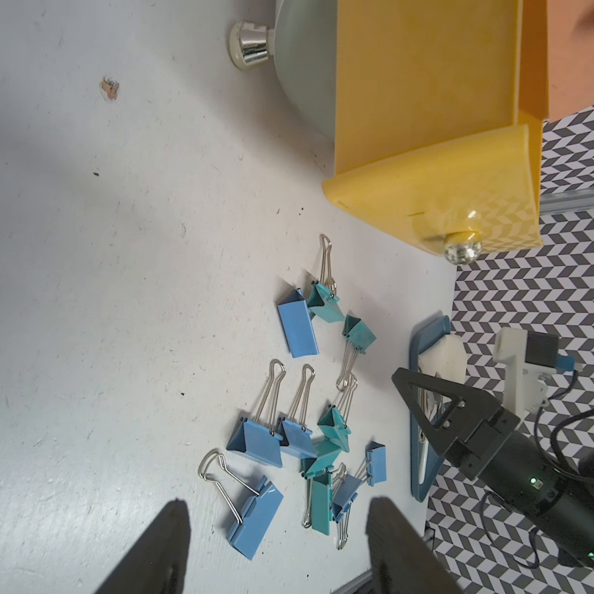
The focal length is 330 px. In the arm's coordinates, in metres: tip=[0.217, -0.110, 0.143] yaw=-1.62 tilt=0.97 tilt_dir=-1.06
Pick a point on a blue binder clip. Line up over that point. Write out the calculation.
Blue binder clip: pixel (262, 504)
Spot straight below the gripper: (77, 419)
Error right in the image: about 0.139 m
Error up in the image: about -0.095 m
Image right, in the arm's axes = (cos(yaw), sin(yaw)) = (cos(-1.62), sin(-1.62)) = (-0.049, -0.999)
Image up, in the arm's axes = (-sin(yaw), cos(yaw)) = (0.999, -0.049)
Move = error right * image right + error up * image up = 0.139 * (-0.049, -0.999) + (-0.095) * (0.999, -0.049) = (-0.102, -0.134) m
New position = tip + move = (0.217, -0.110) + (-0.102, -0.134) = (0.115, -0.244) m
Distance to move = sqrt((-0.102)^2 + (-0.134)^2) = 0.168 m
Lined up before moving (within 0.02 m)? 0.168 >= 0.02, so no
